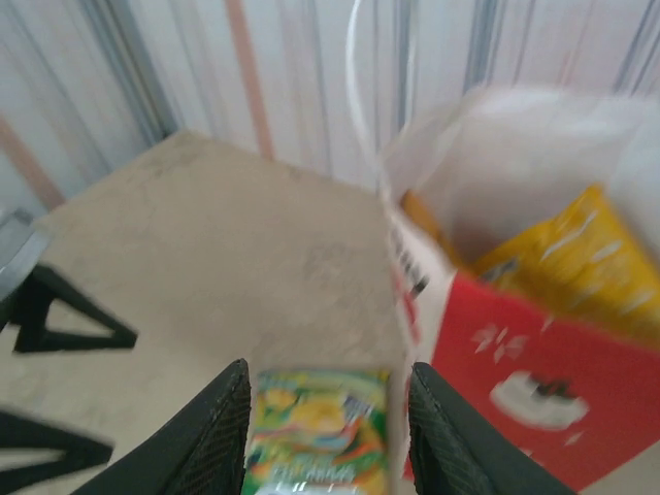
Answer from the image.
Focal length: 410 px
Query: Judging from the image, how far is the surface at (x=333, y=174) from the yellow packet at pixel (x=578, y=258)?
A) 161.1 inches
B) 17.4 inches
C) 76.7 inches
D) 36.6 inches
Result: B) 17.4 inches
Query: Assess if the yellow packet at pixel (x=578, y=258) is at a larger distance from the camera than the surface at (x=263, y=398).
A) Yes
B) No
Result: B) No
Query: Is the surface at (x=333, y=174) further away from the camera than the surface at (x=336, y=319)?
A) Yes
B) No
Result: A) Yes
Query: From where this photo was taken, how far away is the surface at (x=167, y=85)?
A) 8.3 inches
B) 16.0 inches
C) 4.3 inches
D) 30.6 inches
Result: D) 30.6 inches
